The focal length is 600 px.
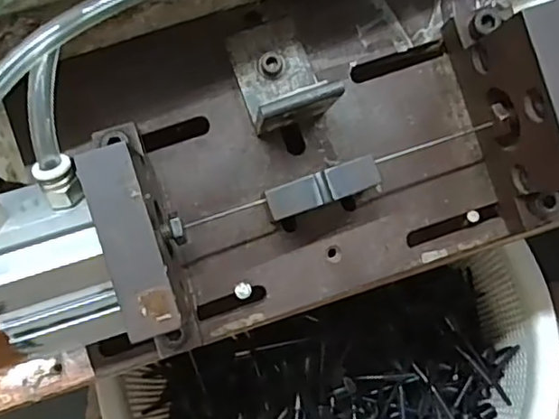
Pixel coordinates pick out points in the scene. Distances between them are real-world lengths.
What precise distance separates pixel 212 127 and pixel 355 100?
70mm

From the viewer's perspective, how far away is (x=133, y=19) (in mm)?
300

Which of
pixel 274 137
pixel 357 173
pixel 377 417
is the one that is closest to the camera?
pixel 357 173

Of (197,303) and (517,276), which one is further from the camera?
(517,276)

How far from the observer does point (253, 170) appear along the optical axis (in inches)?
11.34

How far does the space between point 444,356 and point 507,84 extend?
1.007 ft

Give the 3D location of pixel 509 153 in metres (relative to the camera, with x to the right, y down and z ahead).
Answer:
(0.102, -0.025, 0.271)

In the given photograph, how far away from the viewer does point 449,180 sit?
0.297 m

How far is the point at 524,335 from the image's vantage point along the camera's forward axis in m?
0.494

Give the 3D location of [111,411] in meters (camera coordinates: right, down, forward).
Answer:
(-0.129, 0.155, 0.458)

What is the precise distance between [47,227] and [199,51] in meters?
0.117

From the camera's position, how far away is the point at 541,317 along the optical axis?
0.484 metres

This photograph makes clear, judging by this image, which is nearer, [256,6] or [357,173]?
[357,173]

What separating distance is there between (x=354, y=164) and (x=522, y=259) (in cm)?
29.2

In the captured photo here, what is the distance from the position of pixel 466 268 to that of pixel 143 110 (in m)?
0.380

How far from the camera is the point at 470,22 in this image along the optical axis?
278 millimetres

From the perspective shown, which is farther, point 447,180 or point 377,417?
point 377,417

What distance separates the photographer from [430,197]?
29.5 centimetres

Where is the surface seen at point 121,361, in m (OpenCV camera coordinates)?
(-0.073, 0.070, 0.275)

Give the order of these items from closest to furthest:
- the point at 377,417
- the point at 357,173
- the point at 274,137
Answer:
1. the point at 357,173
2. the point at 274,137
3. the point at 377,417

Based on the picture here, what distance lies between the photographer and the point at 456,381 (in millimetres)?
502

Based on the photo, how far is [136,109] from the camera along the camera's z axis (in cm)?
28.7

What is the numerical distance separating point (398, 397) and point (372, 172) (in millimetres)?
278
